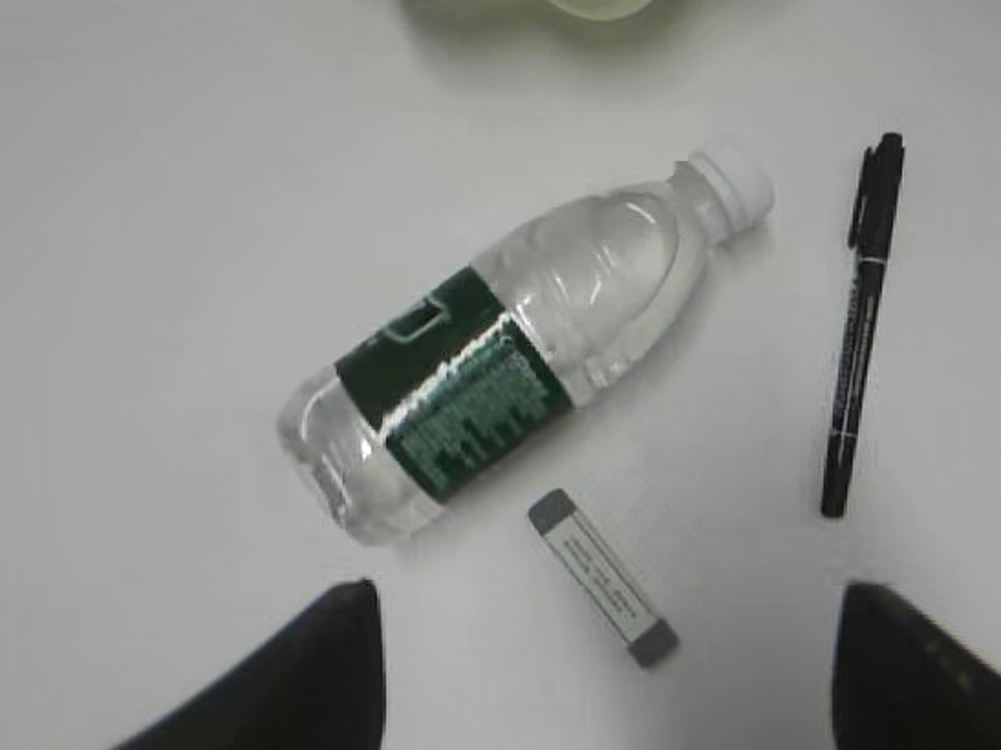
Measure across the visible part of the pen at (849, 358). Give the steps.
Actual size: about 13.7 cm
Opposite edges: (823, 513), (887, 134)
Size in pixels = sqrt((887 - 823)^2 + (513 - 134)^2) = 384 px
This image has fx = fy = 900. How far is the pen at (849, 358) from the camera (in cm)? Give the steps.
Depth = focal length * actual size / size in pixels = 900 * 13.7 / 384 = 32.1 cm
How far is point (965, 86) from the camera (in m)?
0.338
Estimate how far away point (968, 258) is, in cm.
32.3
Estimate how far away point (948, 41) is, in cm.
34.2
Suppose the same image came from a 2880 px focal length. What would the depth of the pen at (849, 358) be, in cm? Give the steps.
Depth = focal length * actual size / size in pixels = 2880 * 13.7 / 384 = 102.8 cm
